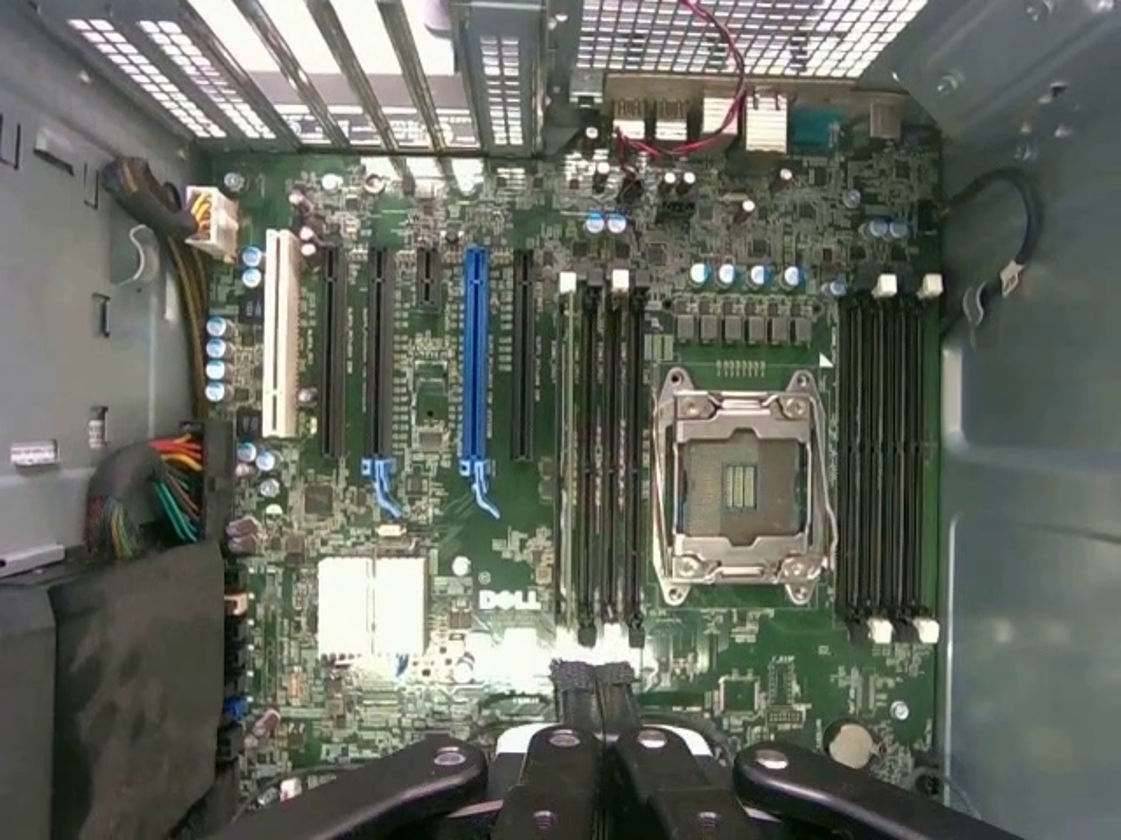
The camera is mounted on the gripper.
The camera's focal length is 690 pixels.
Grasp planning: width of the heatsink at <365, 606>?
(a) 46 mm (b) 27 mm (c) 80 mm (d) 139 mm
a
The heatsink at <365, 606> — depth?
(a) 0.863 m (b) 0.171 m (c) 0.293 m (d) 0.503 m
c
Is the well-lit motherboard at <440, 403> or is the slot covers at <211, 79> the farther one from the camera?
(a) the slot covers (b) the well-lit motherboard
b
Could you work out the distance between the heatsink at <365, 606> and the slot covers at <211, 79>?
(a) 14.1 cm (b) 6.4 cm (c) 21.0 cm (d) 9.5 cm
c
